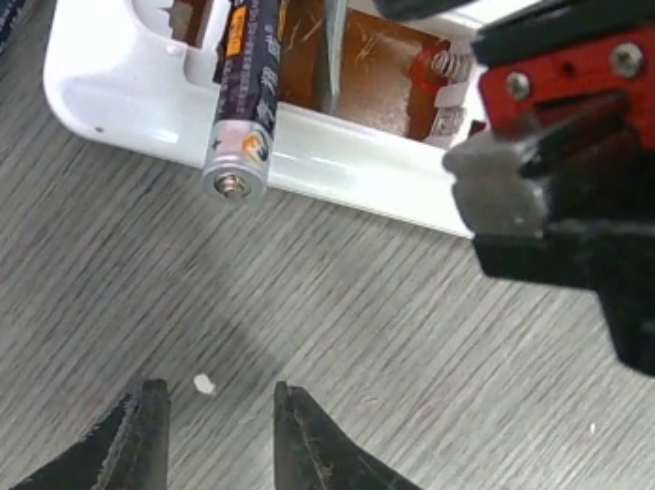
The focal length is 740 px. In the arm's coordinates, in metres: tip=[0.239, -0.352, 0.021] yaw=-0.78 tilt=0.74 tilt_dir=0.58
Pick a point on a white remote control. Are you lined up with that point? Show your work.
White remote control: pixel (141, 32)
Where the gripper would land if lowered straight down: (214, 390)
Gap right in the picture: about -0.015 m
Gap up in the picture: about 0.068 m
Picture right, in the arm's axes = (cos(yaw), sin(yaw)) = (cos(-0.78), sin(-0.78)) = (0.711, -0.703)
Picture up, in the arm's axes = (-sin(yaw), cos(yaw)) = (0.703, 0.711)
Move = gap right * picture right + gap up * picture up = -0.015 * (0.711, -0.703) + 0.068 * (0.703, 0.711) = (0.037, 0.059) m
Target = tip + move = (0.239, -0.352) + (0.037, 0.059) = (0.276, -0.293) m
Distance to move = sqrt(0.037^2 + 0.059^2) = 0.070 m
Lined up (within 0.02 m)? 0.070 >= 0.02, so no
